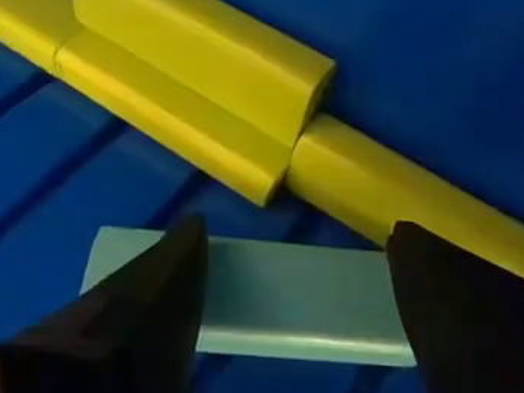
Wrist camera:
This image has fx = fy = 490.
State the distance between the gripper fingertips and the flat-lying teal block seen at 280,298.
13 millimetres
